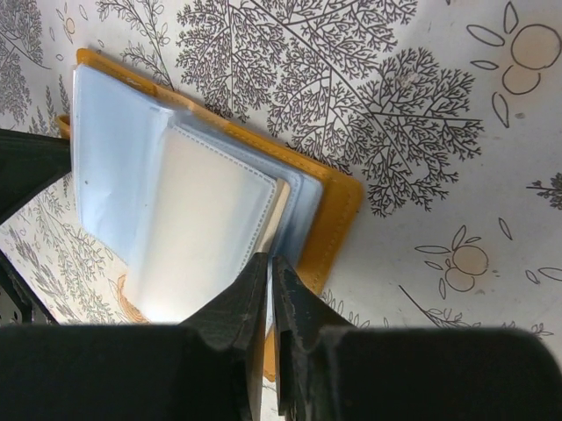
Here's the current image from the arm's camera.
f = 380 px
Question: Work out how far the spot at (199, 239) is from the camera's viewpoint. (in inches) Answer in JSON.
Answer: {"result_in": 6.1}

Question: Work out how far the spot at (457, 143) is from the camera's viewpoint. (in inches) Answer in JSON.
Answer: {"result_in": 4.3}

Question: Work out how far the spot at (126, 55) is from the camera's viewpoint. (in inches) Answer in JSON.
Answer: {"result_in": 6.9}

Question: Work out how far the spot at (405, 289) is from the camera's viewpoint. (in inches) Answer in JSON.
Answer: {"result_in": 5.2}

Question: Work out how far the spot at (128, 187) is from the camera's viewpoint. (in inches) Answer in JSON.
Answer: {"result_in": 7.0}

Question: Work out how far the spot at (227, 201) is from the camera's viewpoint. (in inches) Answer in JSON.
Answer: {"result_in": 5.6}

